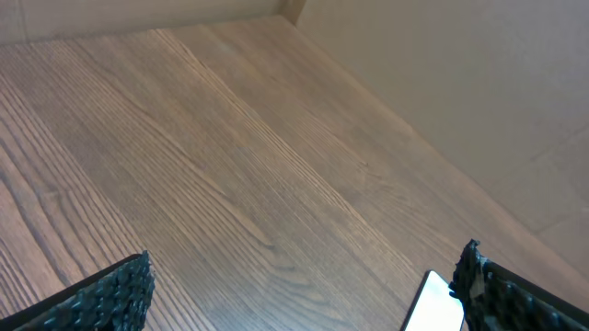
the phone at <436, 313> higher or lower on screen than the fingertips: lower
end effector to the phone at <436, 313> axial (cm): 22.6
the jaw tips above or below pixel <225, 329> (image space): above
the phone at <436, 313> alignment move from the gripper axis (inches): 8.2 right / 12.4 down
